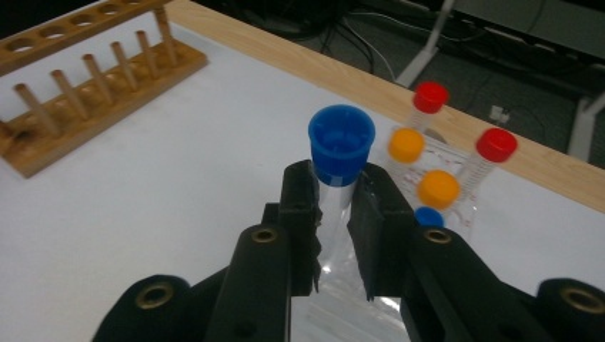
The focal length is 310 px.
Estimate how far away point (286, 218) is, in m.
0.076
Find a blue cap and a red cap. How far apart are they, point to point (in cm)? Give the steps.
Blue cap: at (341, 124), depth ≈ 7.2 cm
Red cap: at (497, 143), depth ≈ 18.3 cm
Offset in the image plane ≈ 10.7 cm
Depth offset = 18.3 - 7.2 = 11.1 cm
Distance = sqrt(offset in the image plane^2 + depth offset^2) = sqrt(10.7^2 + 11.1^2) = 15.4 cm
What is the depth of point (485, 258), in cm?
27.7
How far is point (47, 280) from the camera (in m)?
0.239
